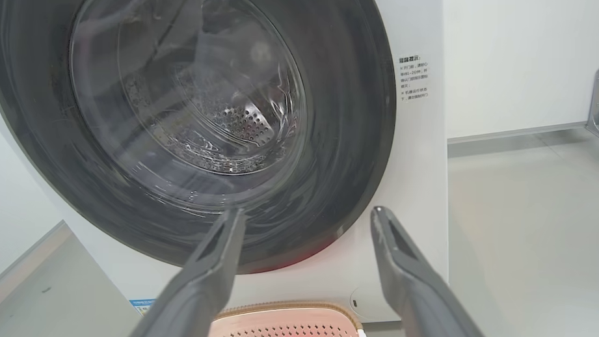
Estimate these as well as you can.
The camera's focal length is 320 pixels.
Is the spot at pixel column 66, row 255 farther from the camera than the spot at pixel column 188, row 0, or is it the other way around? the spot at pixel column 66, row 255
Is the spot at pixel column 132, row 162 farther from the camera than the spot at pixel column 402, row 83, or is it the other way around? the spot at pixel column 132, row 162
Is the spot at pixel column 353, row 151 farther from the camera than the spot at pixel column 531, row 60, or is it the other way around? the spot at pixel column 531, row 60
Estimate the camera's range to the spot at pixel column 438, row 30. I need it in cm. around 34.3 cm
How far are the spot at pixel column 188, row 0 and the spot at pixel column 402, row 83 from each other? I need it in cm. around 25.0 cm
